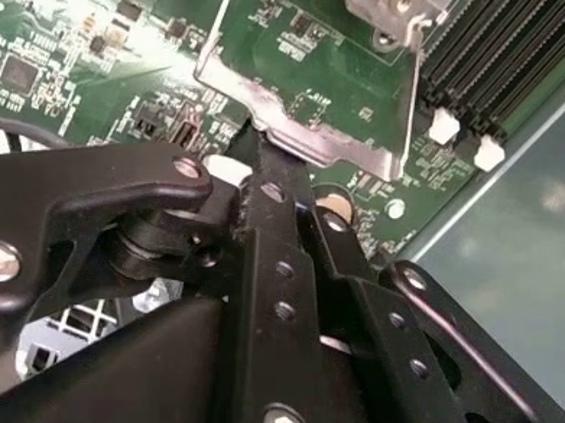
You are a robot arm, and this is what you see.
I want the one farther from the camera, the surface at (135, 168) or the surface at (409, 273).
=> The surface at (409, 273)
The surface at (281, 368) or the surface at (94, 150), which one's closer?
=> The surface at (281, 368)
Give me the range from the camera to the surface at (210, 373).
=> Approx. 7.4 cm
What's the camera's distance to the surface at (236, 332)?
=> Approx. 7.6 cm
